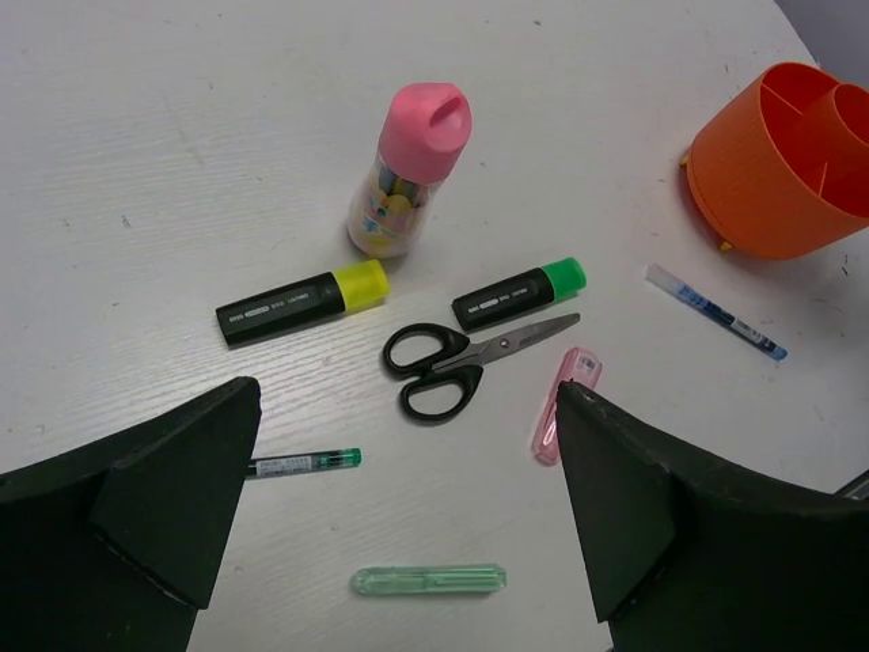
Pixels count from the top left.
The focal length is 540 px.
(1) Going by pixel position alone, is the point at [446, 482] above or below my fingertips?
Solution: The point at [446, 482] appears below the fingertips in the frame.
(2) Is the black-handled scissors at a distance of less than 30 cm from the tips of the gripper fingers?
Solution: Yes
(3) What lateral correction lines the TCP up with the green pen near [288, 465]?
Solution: Seen from the wrist camera, the green pen near [288, 465] is offset from the fingertips by 7.0 cm left.
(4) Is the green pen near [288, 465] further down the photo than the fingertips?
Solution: Yes.
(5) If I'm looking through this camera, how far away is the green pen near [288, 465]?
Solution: From the viewpoint of this photo, the green pen near [288, 465] is 29.5 cm away.
